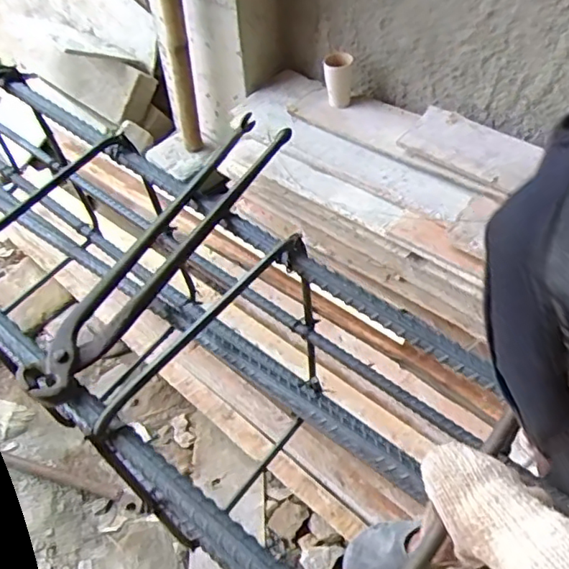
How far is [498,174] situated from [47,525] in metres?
1.280

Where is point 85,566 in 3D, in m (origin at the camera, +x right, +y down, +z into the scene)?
(-0.425, 0.603, 1.231)

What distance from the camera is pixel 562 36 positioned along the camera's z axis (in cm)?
116.1

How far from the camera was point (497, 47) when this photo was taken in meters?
1.276

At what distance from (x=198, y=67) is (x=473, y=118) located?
0.823 m

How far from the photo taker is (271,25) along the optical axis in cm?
158.4

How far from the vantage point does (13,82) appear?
492 mm

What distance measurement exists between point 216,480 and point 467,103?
1.088m

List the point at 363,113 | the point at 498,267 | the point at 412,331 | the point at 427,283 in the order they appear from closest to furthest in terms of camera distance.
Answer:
the point at 498,267
the point at 412,331
the point at 427,283
the point at 363,113

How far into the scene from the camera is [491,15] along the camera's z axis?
1.245m

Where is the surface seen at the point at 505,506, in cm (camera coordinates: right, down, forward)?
(8.1, 8.1, 21.0)

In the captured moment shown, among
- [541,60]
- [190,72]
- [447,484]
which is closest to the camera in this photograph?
[447,484]

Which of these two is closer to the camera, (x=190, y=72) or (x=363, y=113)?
(x=363, y=113)

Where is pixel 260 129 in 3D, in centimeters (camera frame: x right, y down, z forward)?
(-6.7, -42.8, 159.2)

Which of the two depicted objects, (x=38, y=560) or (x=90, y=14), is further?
(x=90, y=14)

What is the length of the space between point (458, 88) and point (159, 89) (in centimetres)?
120.7

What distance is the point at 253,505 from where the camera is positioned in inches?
51.19

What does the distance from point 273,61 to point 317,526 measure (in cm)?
123.4

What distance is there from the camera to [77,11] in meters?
2.449

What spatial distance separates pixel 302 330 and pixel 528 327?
26.2 cm

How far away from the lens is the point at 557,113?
1.257 m

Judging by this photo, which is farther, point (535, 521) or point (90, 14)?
point (90, 14)

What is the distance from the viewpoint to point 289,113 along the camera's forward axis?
1607mm
